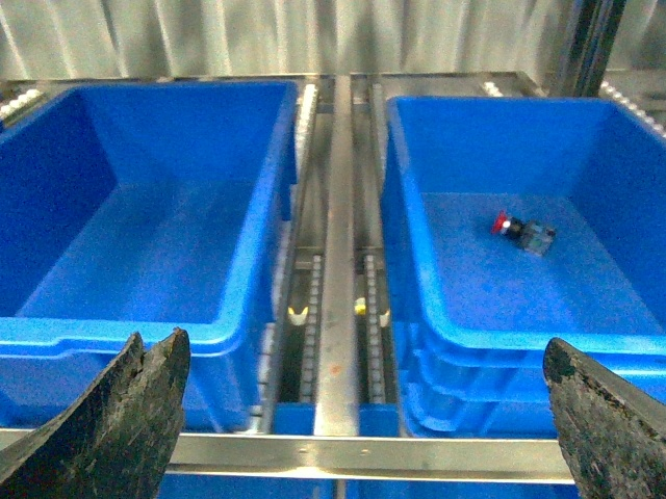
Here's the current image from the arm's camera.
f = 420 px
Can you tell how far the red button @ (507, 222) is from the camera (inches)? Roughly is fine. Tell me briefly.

Roughly 24 inches from the viewpoint.

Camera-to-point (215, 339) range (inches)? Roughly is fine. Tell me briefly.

About 11 inches from the camera.

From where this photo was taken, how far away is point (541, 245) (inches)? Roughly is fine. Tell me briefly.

Roughly 23 inches.

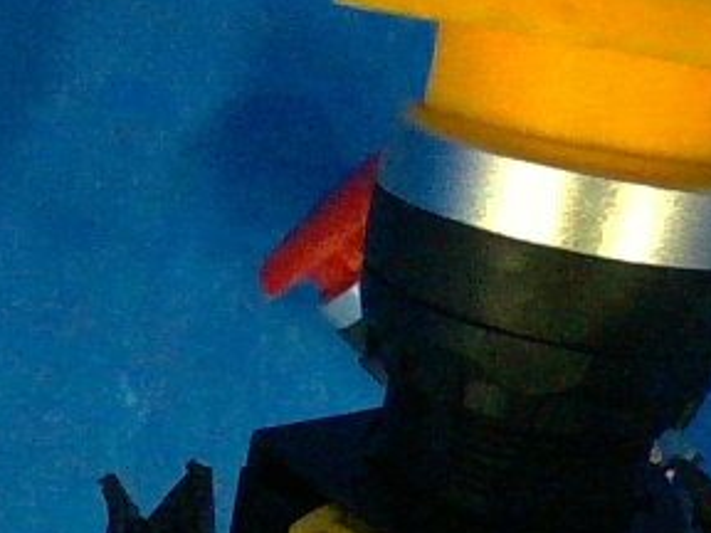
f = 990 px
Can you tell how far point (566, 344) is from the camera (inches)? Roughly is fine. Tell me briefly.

Roughly 3 inches from the viewpoint.

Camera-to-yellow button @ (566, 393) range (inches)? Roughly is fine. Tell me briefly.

About 3 inches from the camera.

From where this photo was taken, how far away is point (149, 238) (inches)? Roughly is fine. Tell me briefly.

Roughly 7 inches.

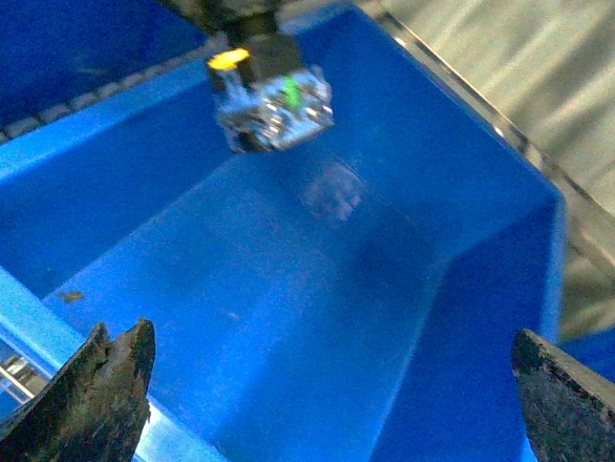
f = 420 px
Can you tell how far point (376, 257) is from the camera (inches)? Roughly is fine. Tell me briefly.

Roughly 22 inches from the viewpoint.

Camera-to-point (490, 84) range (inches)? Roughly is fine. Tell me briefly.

About 40 inches from the camera.

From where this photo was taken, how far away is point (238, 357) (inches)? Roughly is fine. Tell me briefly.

Roughly 15 inches.

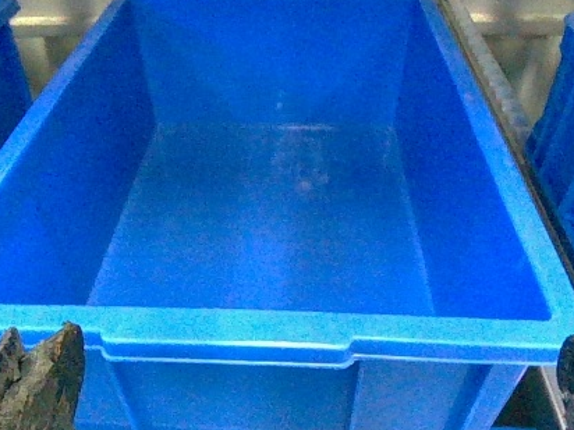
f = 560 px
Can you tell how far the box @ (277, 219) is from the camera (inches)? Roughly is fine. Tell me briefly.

Roughly 23 inches from the viewpoint.

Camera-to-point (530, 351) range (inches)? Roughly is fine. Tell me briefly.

About 10 inches from the camera.

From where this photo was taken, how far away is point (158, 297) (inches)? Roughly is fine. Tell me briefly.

Roughly 19 inches.

